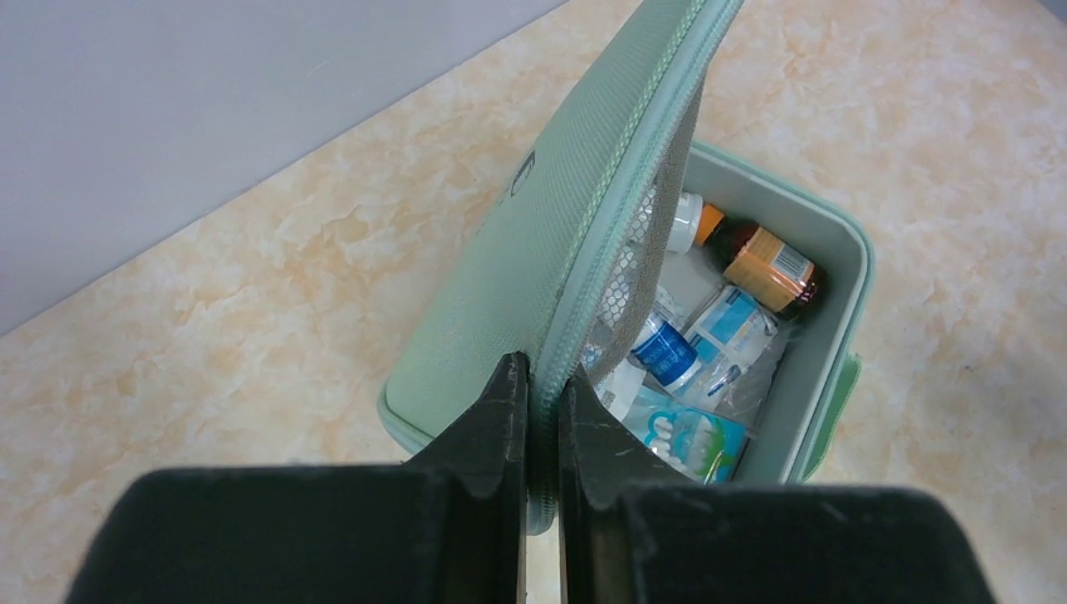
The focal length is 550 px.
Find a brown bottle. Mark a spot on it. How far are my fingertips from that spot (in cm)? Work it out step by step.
Where the fingertips would meet: pixel (542, 372), depth ~ 14.9 cm
Brown bottle: pixel (768, 269), depth ~ 37.9 cm
Forward = object depth - fingertip depth = 37.9 - 14.9 = 23.0 cm
Right of the fingertips ~ 15.8 cm
Down from the fingertips ~ -4.2 cm
Total distance = sqrt(forward**2 + right**2 + down**2) = sqrt(23.0**2 + 15.8**2 + (-4.2)**2) = 28.2 cm
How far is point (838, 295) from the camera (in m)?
0.358
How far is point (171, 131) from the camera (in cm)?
36.8
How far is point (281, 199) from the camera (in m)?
0.447
